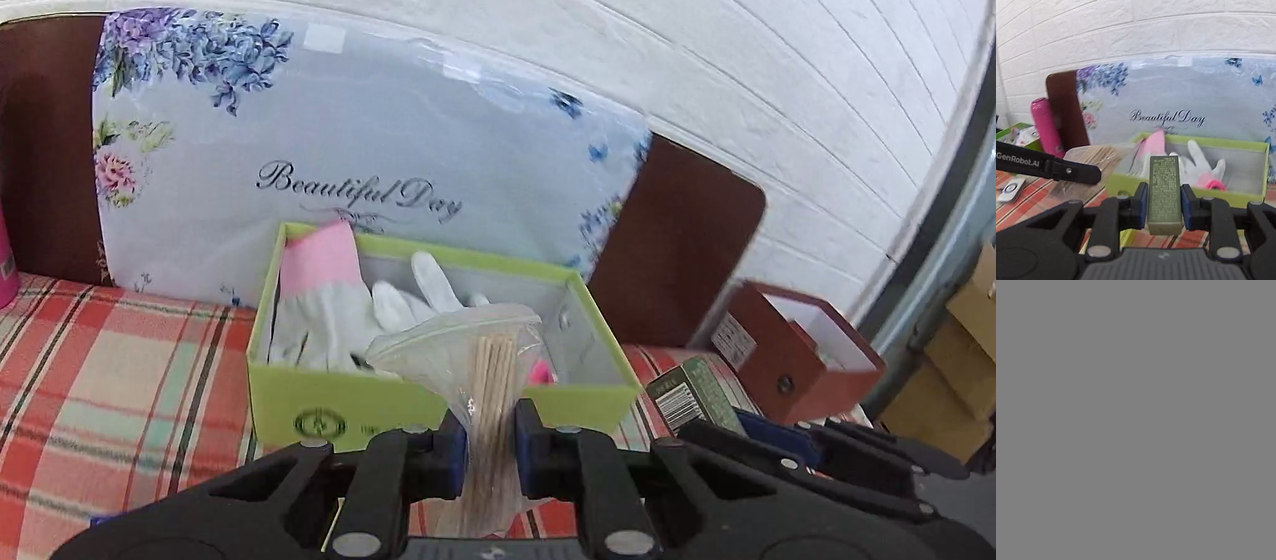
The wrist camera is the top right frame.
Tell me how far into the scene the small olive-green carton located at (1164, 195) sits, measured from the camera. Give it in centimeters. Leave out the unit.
11.9

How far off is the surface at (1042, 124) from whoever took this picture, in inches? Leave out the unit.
23.9

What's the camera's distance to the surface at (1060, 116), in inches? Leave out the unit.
25.6

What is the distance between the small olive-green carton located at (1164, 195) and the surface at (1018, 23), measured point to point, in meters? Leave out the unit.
0.815

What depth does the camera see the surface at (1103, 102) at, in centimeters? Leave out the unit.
52.4

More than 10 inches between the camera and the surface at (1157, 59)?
yes

